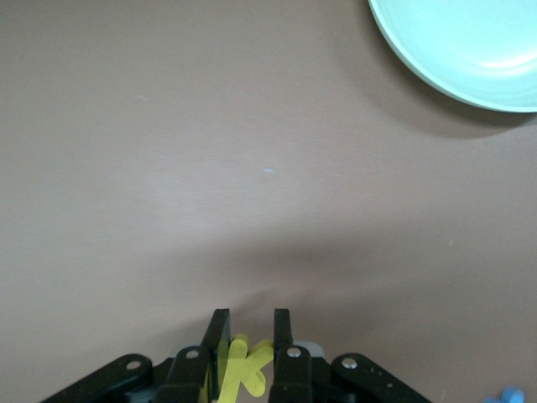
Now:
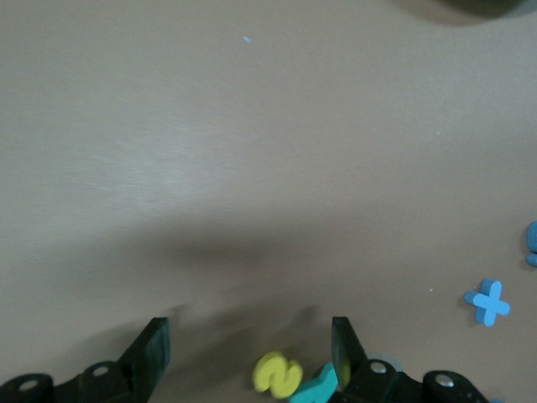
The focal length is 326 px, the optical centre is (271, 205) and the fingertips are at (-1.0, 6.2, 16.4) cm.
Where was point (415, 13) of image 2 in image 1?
[429, 130]
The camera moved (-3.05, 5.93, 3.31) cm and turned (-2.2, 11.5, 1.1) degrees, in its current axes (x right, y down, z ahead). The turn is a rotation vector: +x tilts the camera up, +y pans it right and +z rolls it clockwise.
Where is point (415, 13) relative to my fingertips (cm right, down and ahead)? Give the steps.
In image 1: (429, 130)
Lens distortion: small
Corrected for the turn = (429, 130) rotated by (2.2, -11.5, -1.1) degrees = (354, 120)
Shift in y = 120 − 13 = 107 px
Pixels from centre = 120 − 205 = -85 px
Depth = (focal length × move down − pixels from centre × move ahead) ÷ shift = (326 × 5.93 − (-85) × 3.31) ÷ 107 = (1933.18 − (-281.35)) ÷ 107 = 2214.53 ÷ 107 = 20.7 cm
Right of the camera ≈ 9.3 cm
Down from the camera ≈ -12.3 cm
From the fingertips = (right, down, depth) − fingertips = (9.3, -12.3, 20.7) − (-1.0, 6.2, 16.4) = (10.3, -18.5, 4.3) cm
Is that point where the fingertips would close? no
